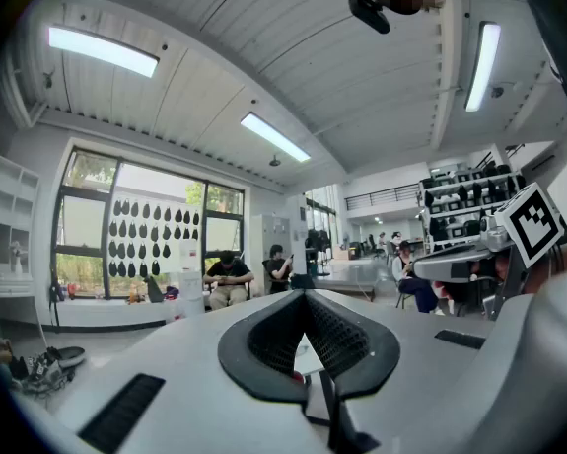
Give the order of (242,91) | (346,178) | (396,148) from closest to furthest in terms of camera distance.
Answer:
(242,91) → (396,148) → (346,178)

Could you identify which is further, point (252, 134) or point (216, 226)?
point (216, 226)

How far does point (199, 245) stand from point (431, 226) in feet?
13.14

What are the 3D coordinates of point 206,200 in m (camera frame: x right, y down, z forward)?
(-1.597, -0.522, 2.927)

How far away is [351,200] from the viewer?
5806 millimetres

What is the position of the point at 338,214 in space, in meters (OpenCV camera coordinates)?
(2.154, -0.473, 5.562)

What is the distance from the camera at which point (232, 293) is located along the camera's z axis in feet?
6.52

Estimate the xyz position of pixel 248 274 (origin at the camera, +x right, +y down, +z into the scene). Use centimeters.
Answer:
(-50.8, 69.9, 214.1)

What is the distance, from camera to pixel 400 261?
73.19 inches

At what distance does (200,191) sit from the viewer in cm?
287.0

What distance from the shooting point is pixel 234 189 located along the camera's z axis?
3.48 m

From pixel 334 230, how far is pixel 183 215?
501.8cm

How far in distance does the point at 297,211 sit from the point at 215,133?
10.910 feet

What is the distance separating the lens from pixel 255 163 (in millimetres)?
2948

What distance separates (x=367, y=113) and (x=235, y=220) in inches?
128.93

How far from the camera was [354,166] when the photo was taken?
2.98 metres

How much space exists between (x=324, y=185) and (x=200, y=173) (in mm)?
2785

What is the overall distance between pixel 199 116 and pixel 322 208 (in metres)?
4.71

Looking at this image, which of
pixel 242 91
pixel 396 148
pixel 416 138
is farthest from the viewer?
pixel 396 148

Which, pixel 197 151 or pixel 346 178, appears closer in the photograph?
pixel 197 151

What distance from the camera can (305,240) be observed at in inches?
195.01

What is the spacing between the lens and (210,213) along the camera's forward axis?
2982mm
